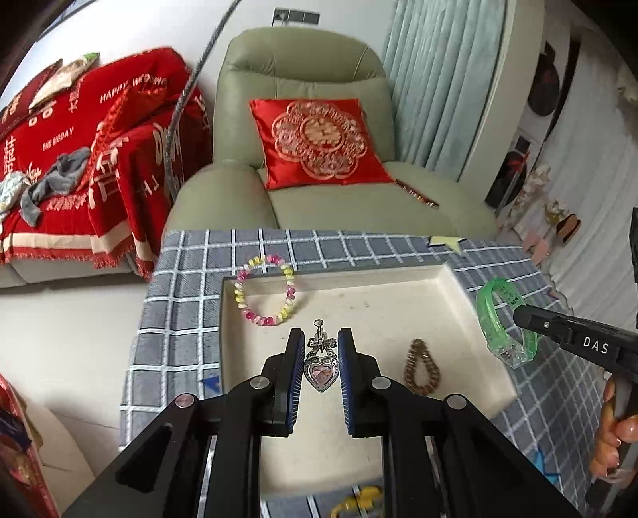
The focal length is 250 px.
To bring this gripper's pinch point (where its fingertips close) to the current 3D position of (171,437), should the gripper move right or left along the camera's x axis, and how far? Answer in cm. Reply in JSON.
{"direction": "left", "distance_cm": 4.0}

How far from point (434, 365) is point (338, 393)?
0.114m

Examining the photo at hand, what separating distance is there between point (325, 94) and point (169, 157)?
65.2 cm

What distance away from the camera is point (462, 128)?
0.753m

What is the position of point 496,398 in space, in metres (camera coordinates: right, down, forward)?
(0.206, 0.149, 0.209)

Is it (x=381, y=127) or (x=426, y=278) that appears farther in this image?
(x=381, y=127)

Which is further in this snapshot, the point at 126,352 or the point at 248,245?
the point at 126,352

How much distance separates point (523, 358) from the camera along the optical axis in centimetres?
13.4

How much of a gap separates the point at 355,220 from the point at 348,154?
0.894 ft

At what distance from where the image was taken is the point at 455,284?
0.298 meters

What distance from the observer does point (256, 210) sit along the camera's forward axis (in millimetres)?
519

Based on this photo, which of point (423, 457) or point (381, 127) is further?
point (381, 127)

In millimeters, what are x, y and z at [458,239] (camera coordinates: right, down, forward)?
(269, -65, 430)

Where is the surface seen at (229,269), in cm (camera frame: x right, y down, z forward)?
(-11.7, -0.3, 29.6)

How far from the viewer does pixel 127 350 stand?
2.165 ft

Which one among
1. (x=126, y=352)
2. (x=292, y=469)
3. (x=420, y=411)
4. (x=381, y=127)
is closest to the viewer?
(x=420, y=411)

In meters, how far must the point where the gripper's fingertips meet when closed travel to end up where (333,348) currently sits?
0.010

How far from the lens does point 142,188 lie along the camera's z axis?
0.510 metres

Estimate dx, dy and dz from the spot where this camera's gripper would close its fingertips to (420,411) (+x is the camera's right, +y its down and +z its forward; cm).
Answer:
(3.1, 0.9, -6.7)

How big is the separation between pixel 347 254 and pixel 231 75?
859 mm

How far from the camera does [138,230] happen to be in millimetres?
545

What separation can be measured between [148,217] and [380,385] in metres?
0.734

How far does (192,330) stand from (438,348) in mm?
276

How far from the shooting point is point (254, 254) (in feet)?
1.048

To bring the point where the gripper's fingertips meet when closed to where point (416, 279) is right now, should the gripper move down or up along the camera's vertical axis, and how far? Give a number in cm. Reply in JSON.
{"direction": "up", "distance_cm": 2.4}

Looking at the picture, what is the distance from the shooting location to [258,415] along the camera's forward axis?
65mm

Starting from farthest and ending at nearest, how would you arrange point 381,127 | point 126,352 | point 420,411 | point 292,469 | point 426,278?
point 381,127 → point 126,352 → point 426,278 → point 292,469 → point 420,411
